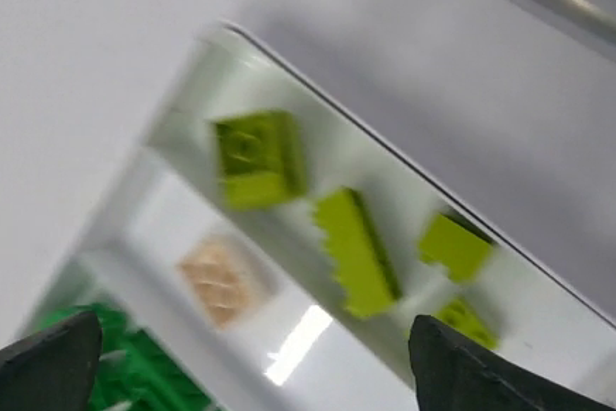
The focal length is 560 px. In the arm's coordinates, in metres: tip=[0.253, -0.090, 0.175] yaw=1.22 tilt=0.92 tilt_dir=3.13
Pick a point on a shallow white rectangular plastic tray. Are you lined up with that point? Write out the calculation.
Shallow white rectangular plastic tray: pixel (315, 380)
Going straight down, the gripper lands at: (375, 287)
Error right in the picture ≈ -0.043 m
Error up in the picture ≈ -0.057 m
Picture right, in the arm's axes = (cos(yaw), sin(yaw)) = (cos(1.22), sin(1.22)) = (0.344, 0.939)
Picture up, in the arm's axes = (-sin(yaw), cos(yaw)) = (-0.939, 0.344)
Move = error right × picture right + error up × picture up = -0.043 × (0.344, 0.939) + (-0.057) × (-0.939, 0.344) = (0.039, -0.060) m
Goal = tip + move = (0.253, -0.090) + (0.039, -0.060) = (0.292, -0.150) m
Distance to move = √(0.039² + (-0.060)²) = 0.072 m
Lined up (within 0.02 m)? 0.072 ≥ 0.02, so no
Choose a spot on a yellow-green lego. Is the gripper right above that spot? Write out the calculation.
Yellow-green lego: pixel (363, 270)
Going straight down, the gripper lands at: (375, 287)
Error right in the picture ≈ -0.006 m
Error up in the picture ≈ 0.008 m
Picture right, in the arm's axes = (cos(yaw), sin(yaw)) = (cos(1.22), sin(1.22)) = (0.344, 0.939)
Picture up, in the arm's axes = (-sin(yaw), cos(yaw)) = (-0.939, 0.344)
Move = error right × picture right + error up × picture up = -0.006 × (0.344, 0.939) + 0.008 × (-0.939, 0.344) = (-0.010, -0.003) m
Goal = tip + move = (0.253, -0.090) + (-0.010, -0.003) = (0.243, -0.093) m
Distance to move = √((-0.010)² + (-0.003)²) = 0.010 m
Lined up (within 0.02 m)? 0.010 < 0.02, so yes
